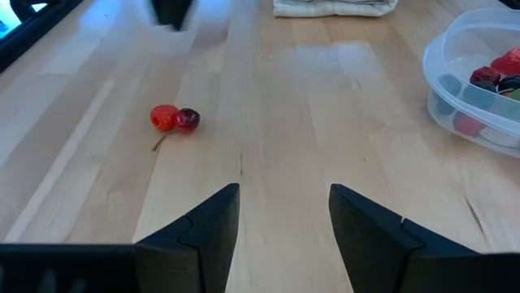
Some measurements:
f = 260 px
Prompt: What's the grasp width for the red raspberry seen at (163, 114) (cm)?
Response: 2.2 cm

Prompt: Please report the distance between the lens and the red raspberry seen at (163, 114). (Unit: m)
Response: 0.239 m

